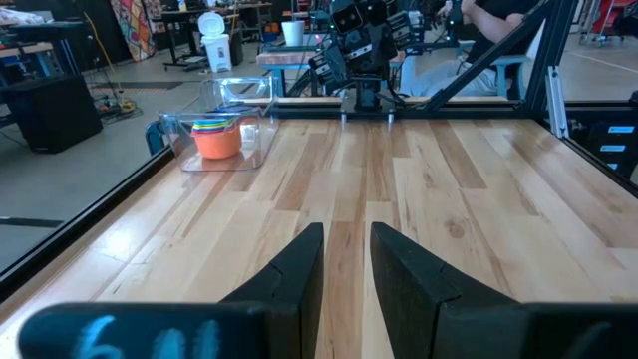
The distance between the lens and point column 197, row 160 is 55.4cm.
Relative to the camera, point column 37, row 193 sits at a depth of 219.0cm.
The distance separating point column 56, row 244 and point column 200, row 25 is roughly 422.9cm.
